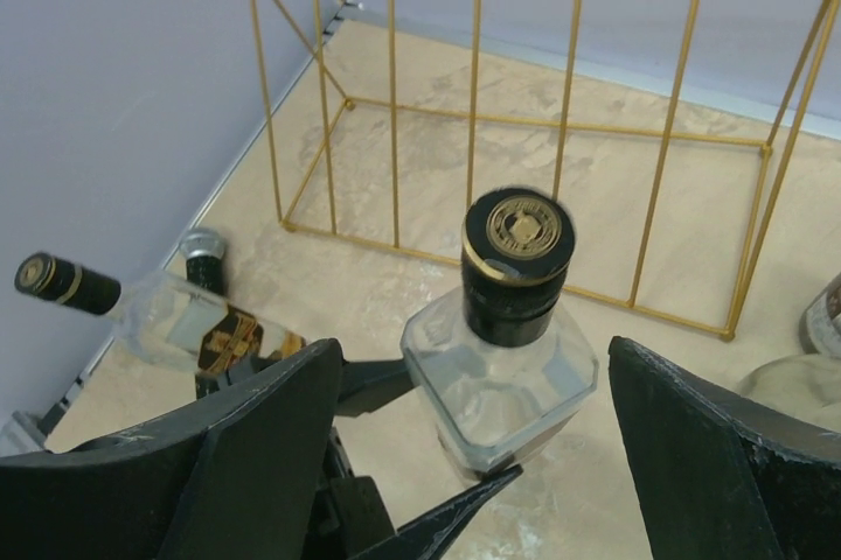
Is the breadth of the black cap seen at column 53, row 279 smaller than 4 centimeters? Yes
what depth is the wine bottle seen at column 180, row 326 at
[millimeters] About 384 millimeters
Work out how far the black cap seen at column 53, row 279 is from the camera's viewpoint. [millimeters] About 313 millimeters
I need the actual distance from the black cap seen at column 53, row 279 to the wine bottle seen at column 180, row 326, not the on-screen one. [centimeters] About 8.8 centimeters
